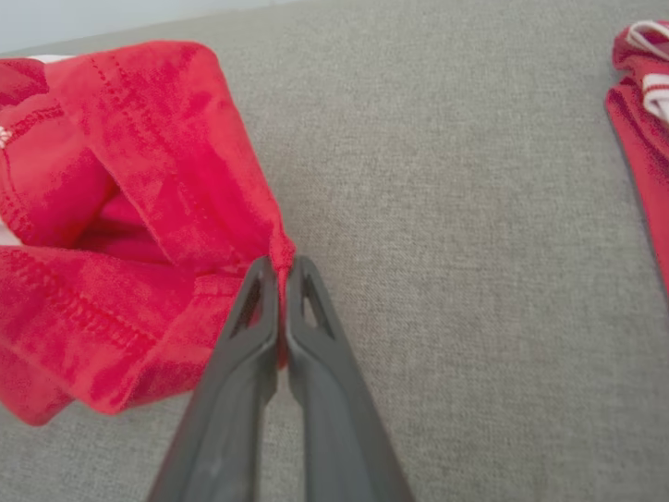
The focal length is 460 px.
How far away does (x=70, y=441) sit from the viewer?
151 millimetres

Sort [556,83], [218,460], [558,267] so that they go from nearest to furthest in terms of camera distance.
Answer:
[218,460] < [558,267] < [556,83]

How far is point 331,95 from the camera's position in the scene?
8.82 inches

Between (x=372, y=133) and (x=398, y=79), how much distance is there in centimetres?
4.2

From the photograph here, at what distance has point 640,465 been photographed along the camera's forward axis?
0.121 m

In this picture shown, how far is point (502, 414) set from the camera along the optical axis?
0.133 metres

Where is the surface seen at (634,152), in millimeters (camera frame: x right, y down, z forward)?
(105, -35, 165)

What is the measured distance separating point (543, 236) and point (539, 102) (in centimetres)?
7.0

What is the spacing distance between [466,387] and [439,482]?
0.087 ft

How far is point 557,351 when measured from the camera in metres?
0.138

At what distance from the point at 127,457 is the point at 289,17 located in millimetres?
280

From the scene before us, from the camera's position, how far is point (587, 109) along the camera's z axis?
0.612 feet

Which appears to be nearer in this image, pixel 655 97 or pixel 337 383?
pixel 337 383

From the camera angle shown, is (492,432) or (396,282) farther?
(396,282)

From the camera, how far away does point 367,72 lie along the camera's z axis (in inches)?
9.09

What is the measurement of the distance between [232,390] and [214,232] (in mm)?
66

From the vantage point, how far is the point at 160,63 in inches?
4.52

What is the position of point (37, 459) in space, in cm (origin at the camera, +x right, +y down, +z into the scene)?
(-10.2, 7.2, 15.1)

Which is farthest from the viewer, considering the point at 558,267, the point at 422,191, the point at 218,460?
the point at 422,191

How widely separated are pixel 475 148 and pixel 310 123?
0.076 meters

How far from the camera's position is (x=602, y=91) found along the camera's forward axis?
0.192 metres

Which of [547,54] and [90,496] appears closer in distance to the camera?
[90,496]

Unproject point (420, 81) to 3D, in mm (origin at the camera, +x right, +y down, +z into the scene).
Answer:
(41, -81, 218)
